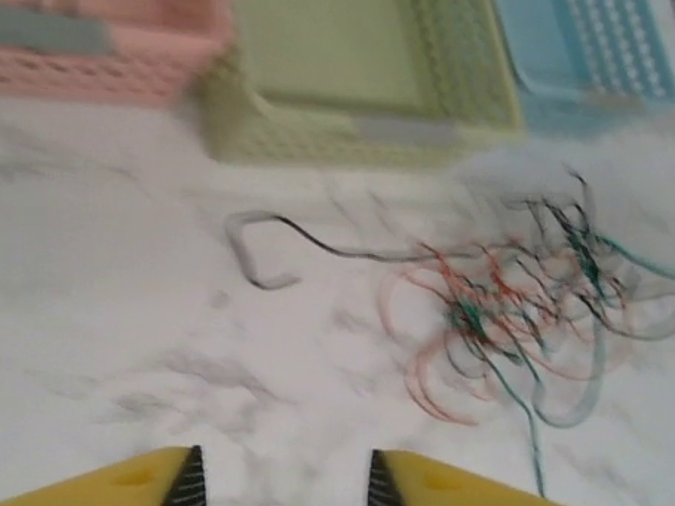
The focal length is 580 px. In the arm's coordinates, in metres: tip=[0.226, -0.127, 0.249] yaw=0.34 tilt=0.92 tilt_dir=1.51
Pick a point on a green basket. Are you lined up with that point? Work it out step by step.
Green basket: at (368, 60)
Where the gripper would land if lowered straight down: (83, 481)
Offset right in the image ≈ 0.179 m
Offset up in the image ≈ 0.323 m
Image right, in the arm's axes = (cos(yaw), sin(yaw)) = (cos(0.34), sin(0.34)) = (0.943, 0.333)
Image up, in the arm's axes = (-sin(yaw), cos(yaw)) = (-0.333, 0.943)
Move = offset right × image right + offset up × image up = 0.179 × (0.943, 0.333) + 0.323 × (-0.333, 0.943) = (0.061, 0.364) m
Goal = tip + move = (0.226, -0.127) + (0.061, 0.364) = (0.287, 0.237) m
Length of the move = √(0.061² + 0.364²) = 0.369 m
Lined up (within 0.02 m)? 0.369 ≥ 0.02, so no
